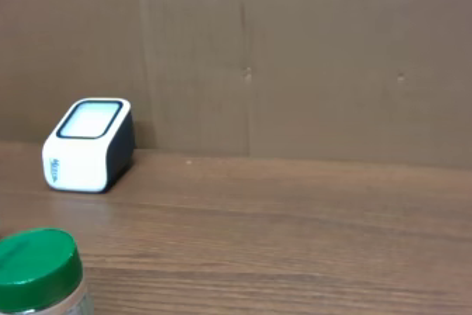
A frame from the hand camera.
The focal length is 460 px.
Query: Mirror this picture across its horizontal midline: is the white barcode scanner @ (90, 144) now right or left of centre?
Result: left
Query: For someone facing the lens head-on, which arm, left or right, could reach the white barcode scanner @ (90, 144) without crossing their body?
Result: right
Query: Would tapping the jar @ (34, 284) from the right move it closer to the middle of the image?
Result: no
